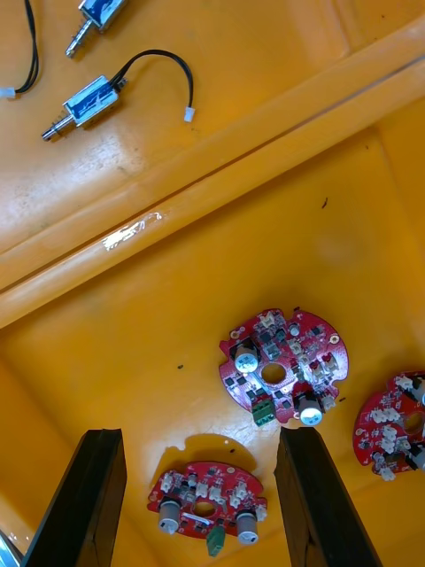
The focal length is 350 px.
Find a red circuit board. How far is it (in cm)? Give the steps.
Location: (314, 347)
Edge pixels: (228, 391), (338, 334)
Size in pixels = √((338 − 228)² + (391 − 334)²) = 124 px
Physical size ≈ 9.0 cm
Distance from the camera = focal length × physical size / size in pixels = 350 × 9.0 / 124 = 25.4 cm
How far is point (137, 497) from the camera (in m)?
0.281
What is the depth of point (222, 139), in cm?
16.0
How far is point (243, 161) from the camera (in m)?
0.163
